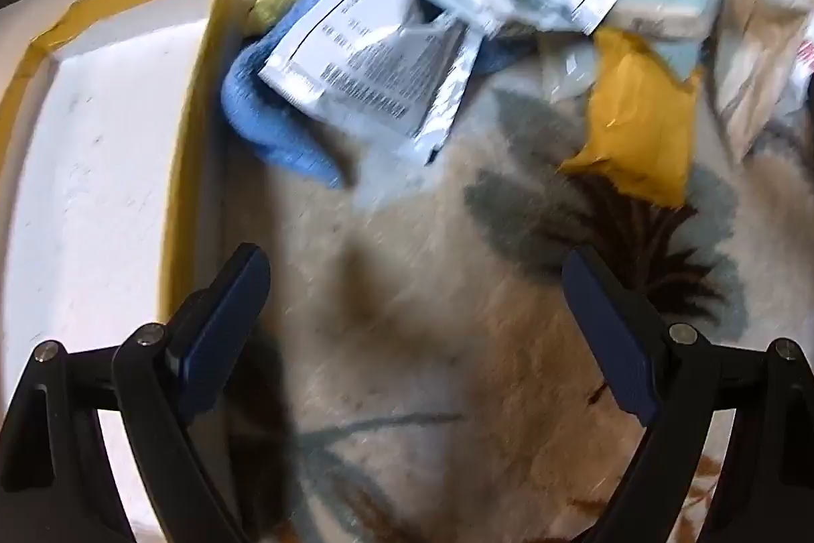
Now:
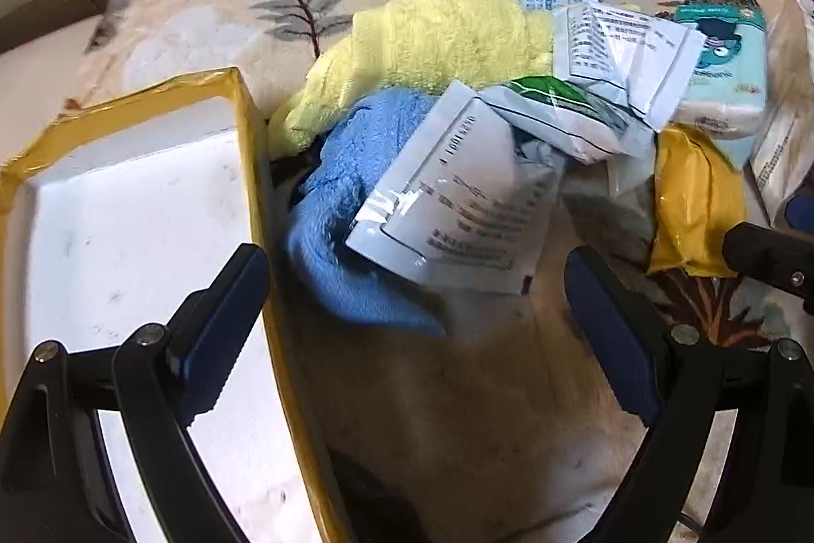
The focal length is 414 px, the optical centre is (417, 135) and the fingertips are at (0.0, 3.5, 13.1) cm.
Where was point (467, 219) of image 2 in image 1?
[355, 58]
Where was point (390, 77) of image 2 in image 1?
out of view
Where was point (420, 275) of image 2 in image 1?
[316, 108]
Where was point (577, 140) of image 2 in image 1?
[485, 15]
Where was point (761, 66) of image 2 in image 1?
out of view
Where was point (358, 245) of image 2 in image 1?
[267, 76]
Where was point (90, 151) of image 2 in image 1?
[105, 27]
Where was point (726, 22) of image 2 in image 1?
out of view
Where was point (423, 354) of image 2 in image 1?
[324, 205]
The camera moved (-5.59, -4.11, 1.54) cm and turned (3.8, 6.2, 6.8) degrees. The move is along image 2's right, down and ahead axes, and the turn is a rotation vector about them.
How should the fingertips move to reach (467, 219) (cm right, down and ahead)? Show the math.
Match in image 1: (355, 58)
Lens distortion: small
With the camera's turn undone = (355, 58) rotated by (-3.8, -6.2, -6.8) degrees = (302, 95)
Shift in x = 302 − 467 = -165 px
Pixels from centre = 302 − 417 = -115 px
Depth = (focal length × move right − pixels from centre × move ahead) ÷ shift = (414 × (-5.59) − (-115) × 1.54) ÷ (-165) = (-2314.26 − (-177.1)) ÷ (-165) = -2137.16 ÷ (-165) = 13.0 cm
Right of the camera = (x − centre x) × depth ÷ focal length = (467 − 417) × 13.0 ÷ 414 = 1.6 cm
Down from the camera = (y − centre y) × depth ÷ focal length = (219 − 135) × 13.0 ÷ 414 = 2.6 cm
From the fingertips = (right, down, depth) − fingertips = (1.6, 2.6, 13.0) − (0.0, 3.5, 13.1) = (1.6, -0.9, -0.1) cm
Between the fingers? yes
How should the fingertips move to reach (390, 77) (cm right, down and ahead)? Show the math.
Match in image 1: out of view, so can't triangulate
Depth ≈ 16.4 cm
Right of the camera = (x − centre x) × depth ÷ focal length = (390 − 417) × 16.4 ÷ 414 = -1.1 cm
Down from the camera = (y − centre y) × depth ÷ focal length = (77 − 135) × 16.4 ÷ 414 = -2.3 cm
From the fingertips = (right, down, depth) − fingertips = (-1.1, -2.3, 16.4) − (0.0, 3.5, 13.1) = (-1.1, -5.8, 3.3) cm
Between the fingers? no
